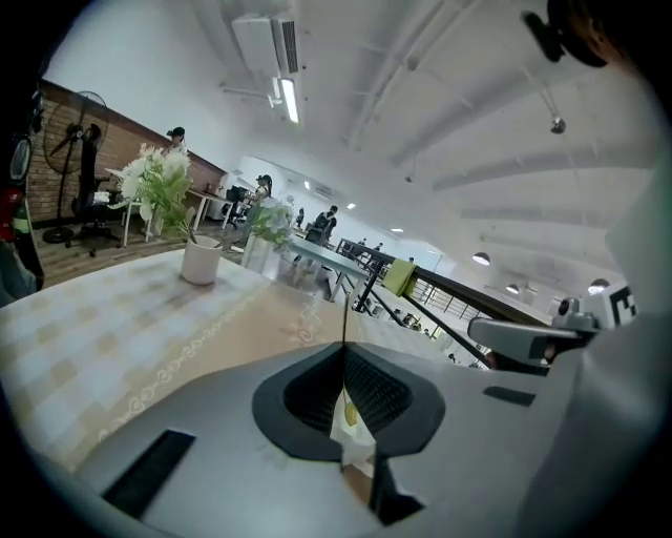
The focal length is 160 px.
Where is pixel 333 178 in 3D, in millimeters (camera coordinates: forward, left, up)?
(2723, 125, 1652)

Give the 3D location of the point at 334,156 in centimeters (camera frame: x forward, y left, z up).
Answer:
(258.9, 10.5, 205.9)

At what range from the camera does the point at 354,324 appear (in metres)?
0.34

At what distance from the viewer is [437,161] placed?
2057mm

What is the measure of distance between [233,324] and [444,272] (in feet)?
14.05

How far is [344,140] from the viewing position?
8.145 ft

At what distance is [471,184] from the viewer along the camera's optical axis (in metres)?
2.04

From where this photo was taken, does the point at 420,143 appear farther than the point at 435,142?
Yes

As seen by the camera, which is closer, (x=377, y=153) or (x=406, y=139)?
(x=406, y=139)

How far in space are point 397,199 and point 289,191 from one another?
2.63 m

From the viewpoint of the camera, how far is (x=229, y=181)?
2477mm

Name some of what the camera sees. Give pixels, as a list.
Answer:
- cup [354,447]
- handle [345,316]

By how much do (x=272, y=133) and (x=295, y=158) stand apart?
27.31 inches

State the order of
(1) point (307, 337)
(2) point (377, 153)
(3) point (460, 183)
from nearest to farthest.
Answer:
1. (1) point (307, 337)
2. (3) point (460, 183)
3. (2) point (377, 153)

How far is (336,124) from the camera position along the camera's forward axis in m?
2.09

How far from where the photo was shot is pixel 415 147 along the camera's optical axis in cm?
197.7

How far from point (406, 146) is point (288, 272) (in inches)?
104.40

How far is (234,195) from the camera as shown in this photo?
2.57m
